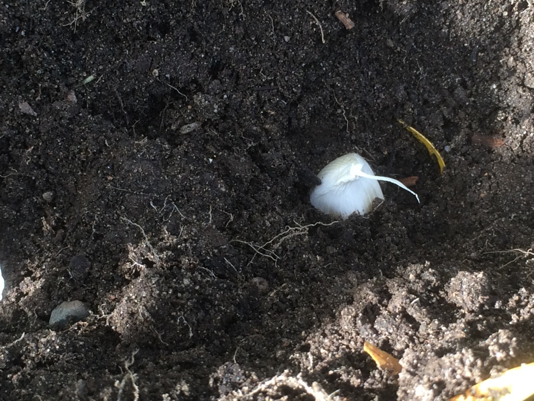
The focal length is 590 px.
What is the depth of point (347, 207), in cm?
20.1
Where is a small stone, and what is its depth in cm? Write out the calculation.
Location: (68, 313)
Endpoints: (48, 321), (86, 307)
Span in the image = √((86 - 48)² + (321 - 307)²) = 40 px
Real span ≈ 1.2 cm
Distance from the camera = focal length × real span / span in the image = 590 × 1.2 / 40 = 17.7 cm
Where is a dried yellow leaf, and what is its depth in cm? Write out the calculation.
Location: (426, 144)
Endpoints: (401, 119), (444, 166)
Span in the image = √((444 - 401)² + (166 - 119)²) = 64 px
Real span ≈ 2.3 cm
Distance from the camera = focal length × real span / span in the image = 590 × 2.3 / 64 = 21.2 cm
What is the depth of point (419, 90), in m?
0.215
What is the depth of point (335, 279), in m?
0.178
